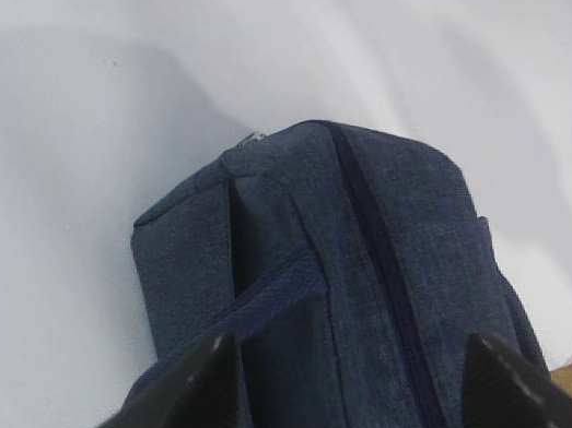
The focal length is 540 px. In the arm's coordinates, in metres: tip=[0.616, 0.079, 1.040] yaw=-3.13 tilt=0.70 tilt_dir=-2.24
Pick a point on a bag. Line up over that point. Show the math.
Bag: pixel (429, 260)
Where the gripper would land: (162, 343)
Error right in the picture ≈ 0.070 m
Error up in the picture ≈ 0.039 m
Picture right, in the arm's axes = (cos(yaw), sin(yaw)) = (cos(-3.13), sin(-3.13)) = (-1.000, -0.012)
Picture up, in the arm's axes = (-sin(yaw), cos(yaw)) = (0.012, -1.000)
Move = error right × picture right + error up × picture up = 0.070 × (-1.000, -0.012) + 0.039 × (0.012, -1.000) = (-0.070, -0.040) m
New position = tip + move = (0.616, 0.079) + (-0.070, -0.040) = (0.546, 0.039) m
Distance to move = √((-0.070)² + (-0.040)²) = 0.081 m
Already lined up (within 0.02 m)? 0.081 ≥ 0.02, so no
